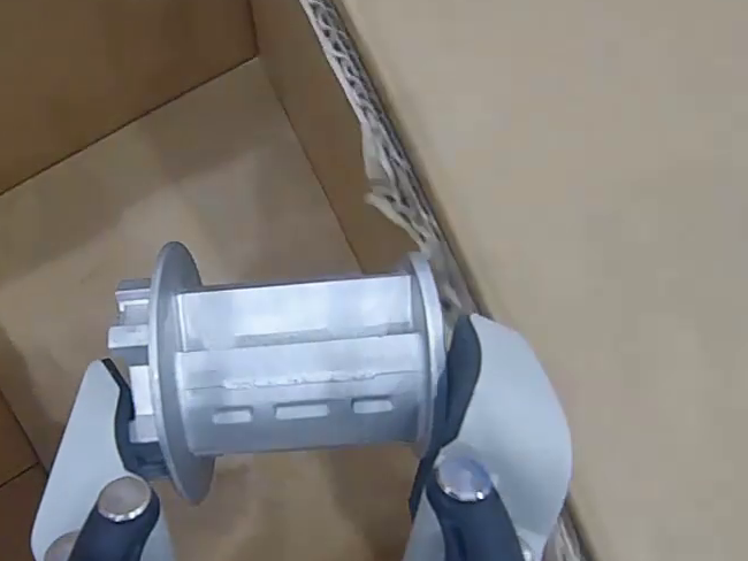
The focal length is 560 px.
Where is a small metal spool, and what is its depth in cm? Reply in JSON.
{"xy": [292, 384], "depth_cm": 10.5}
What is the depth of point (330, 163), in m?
0.237
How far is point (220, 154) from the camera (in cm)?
29.8
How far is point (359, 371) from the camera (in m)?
0.106
